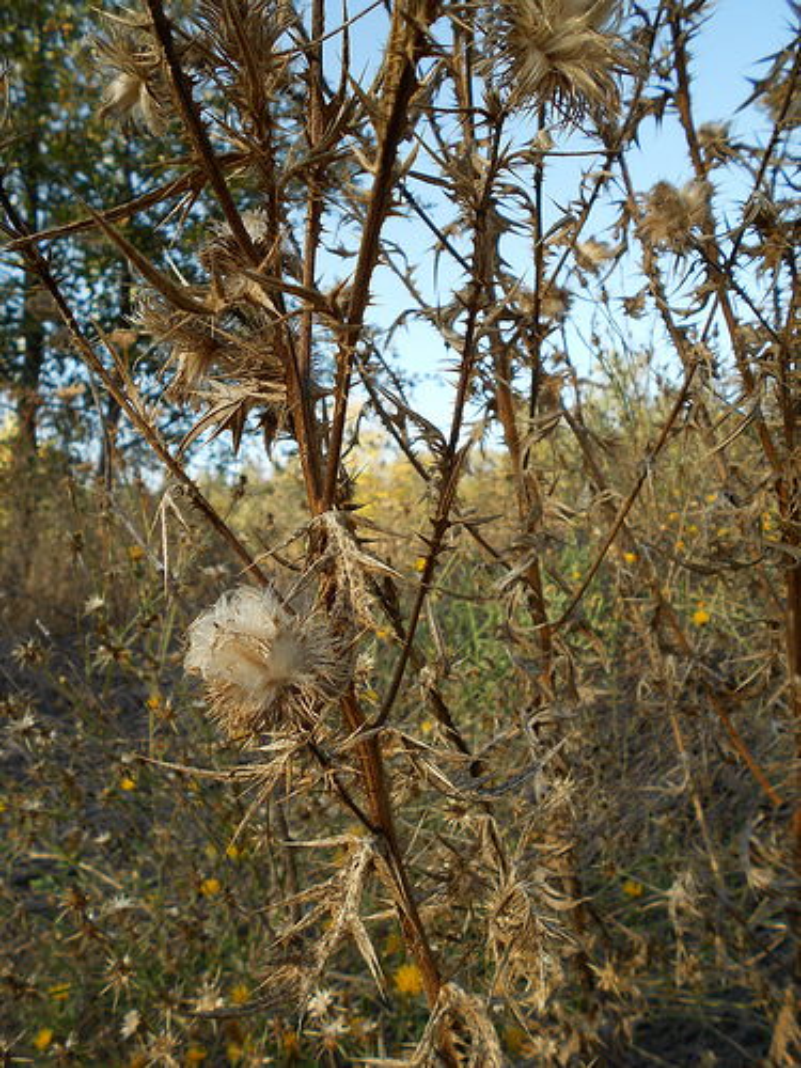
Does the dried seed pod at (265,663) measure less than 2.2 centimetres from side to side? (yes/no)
no
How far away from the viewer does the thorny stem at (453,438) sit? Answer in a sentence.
Along the camera's viewing axis, the thorny stem at (453,438) is 25.2 centimetres out.
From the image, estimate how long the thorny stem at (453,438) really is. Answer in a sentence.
The actual length of the thorny stem at (453,438) is close to 16.8 centimetres.
